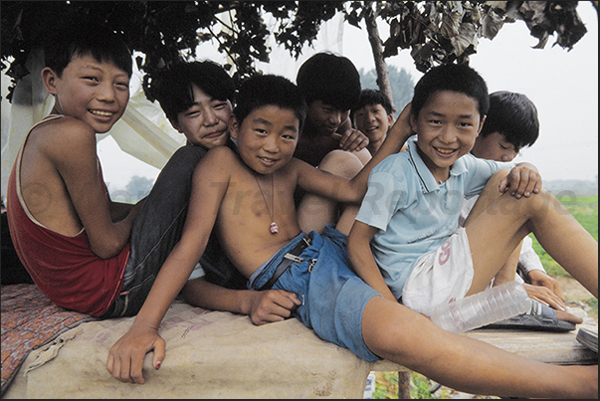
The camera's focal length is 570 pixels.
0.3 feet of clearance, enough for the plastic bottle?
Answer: yep
